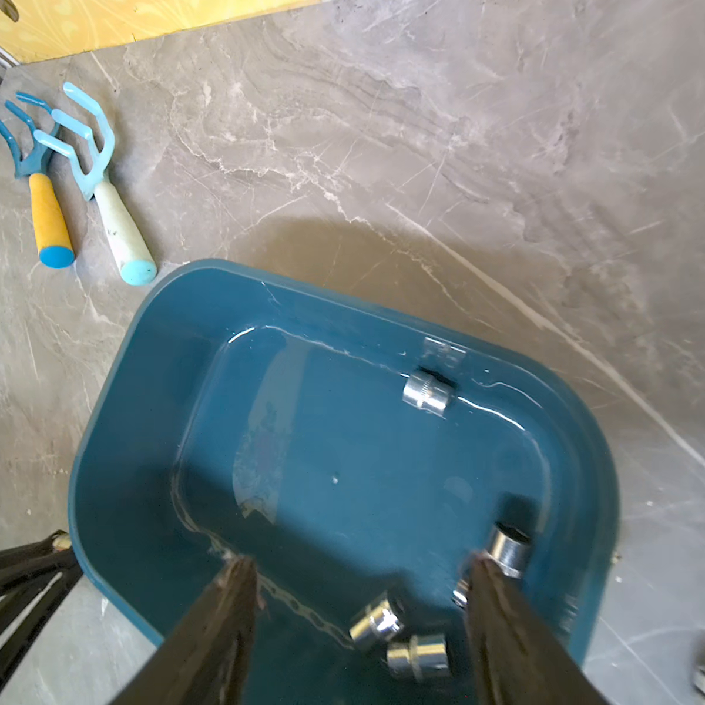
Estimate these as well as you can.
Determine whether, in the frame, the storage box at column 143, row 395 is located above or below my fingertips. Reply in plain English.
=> In the frame, the storage box at column 143, row 395 is above the fingertips.
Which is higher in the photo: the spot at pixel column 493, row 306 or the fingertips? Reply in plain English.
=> In the photo, the spot at pixel column 493, row 306 appears higher than the fingertips.
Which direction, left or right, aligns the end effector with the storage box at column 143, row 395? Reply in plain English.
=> With respect to the fingers, the storage box is located on the left.
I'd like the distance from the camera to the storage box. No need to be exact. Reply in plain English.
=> The storage box is at a depth of 9 inches.
